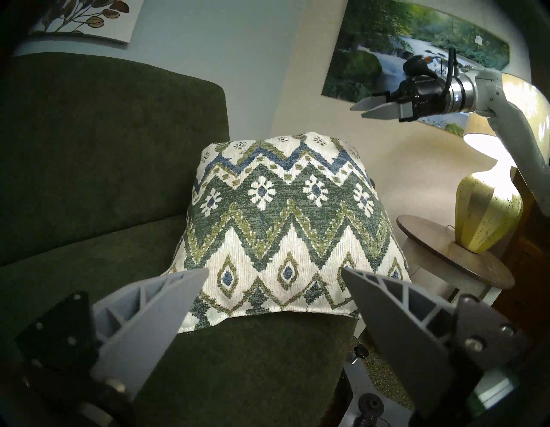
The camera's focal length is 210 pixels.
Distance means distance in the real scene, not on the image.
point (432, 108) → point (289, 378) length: 506 millimetres
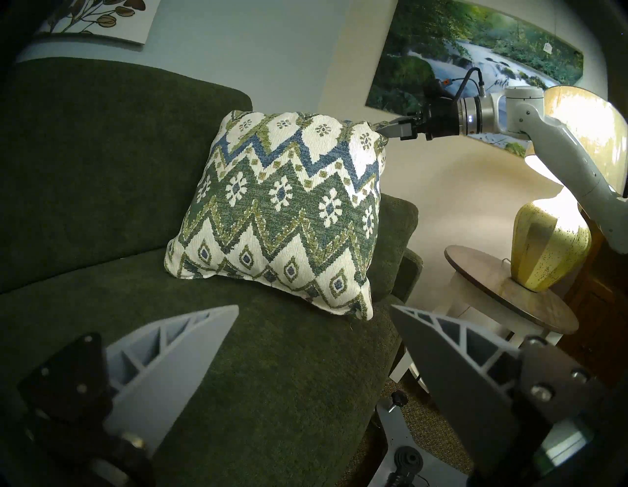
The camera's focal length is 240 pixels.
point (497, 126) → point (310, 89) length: 1379 millimetres
